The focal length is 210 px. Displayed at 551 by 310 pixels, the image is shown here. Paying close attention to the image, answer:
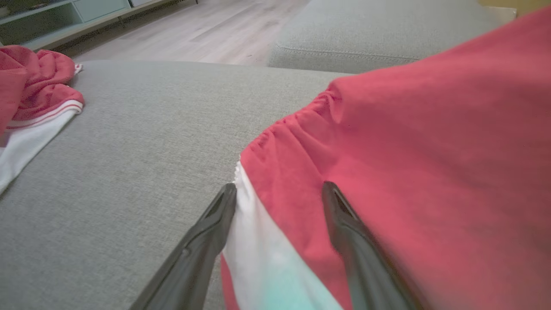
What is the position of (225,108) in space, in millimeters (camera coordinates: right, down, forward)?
(-50, -63, 208)

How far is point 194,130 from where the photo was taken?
0.610ft

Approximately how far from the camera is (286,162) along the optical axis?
10.8cm

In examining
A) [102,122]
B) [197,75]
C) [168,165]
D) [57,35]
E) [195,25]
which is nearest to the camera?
[168,165]

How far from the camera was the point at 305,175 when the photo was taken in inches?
4.24

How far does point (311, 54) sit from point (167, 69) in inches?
10.94

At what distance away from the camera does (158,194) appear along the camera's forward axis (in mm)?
142

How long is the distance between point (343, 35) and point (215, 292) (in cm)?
49.8

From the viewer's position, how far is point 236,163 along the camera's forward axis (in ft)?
0.511

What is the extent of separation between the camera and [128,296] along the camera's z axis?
0.344 feet

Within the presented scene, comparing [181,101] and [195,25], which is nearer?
[181,101]

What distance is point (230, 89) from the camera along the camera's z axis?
0.239 meters

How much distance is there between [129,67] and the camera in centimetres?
33.4

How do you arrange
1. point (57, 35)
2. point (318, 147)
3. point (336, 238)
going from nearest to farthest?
point (336, 238), point (318, 147), point (57, 35)

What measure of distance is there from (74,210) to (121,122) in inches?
3.97

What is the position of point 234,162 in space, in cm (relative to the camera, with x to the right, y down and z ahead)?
(-3.1, -0.7, 15.6)

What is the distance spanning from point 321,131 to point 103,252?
0.466 ft

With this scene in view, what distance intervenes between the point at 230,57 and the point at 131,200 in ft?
4.458

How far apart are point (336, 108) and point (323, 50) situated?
0.385 m

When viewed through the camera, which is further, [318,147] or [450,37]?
[450,37]

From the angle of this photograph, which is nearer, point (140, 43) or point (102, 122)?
point (102, 122)

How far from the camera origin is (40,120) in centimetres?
21.2

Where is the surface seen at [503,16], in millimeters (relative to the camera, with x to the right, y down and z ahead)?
(618, -425, 526)
